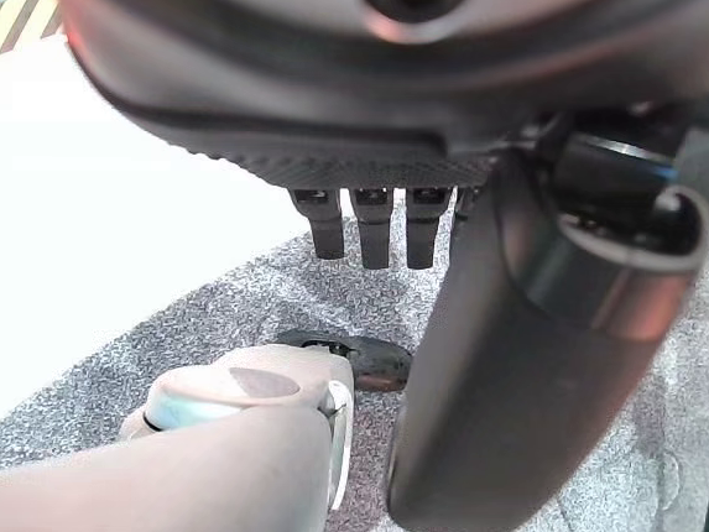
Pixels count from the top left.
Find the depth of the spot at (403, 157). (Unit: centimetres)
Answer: About 6.5 centimetres
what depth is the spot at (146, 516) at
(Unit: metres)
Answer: About 0.100 metres
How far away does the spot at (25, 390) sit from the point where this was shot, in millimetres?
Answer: About 473 millimetres
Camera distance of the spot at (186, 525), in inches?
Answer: About 4.0 inches
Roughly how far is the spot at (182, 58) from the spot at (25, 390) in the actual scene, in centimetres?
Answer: About 58.4 centimetres
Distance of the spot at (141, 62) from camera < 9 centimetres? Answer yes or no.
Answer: Yes
